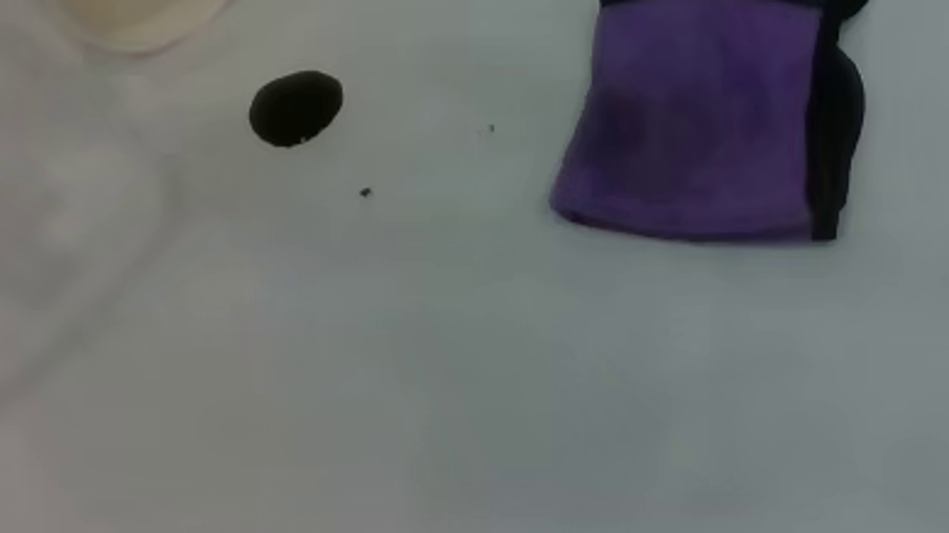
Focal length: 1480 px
<question>how wide is the stain at (294, 106), more than 6 centimeters? True or false?</question>
<answer>false</answer>
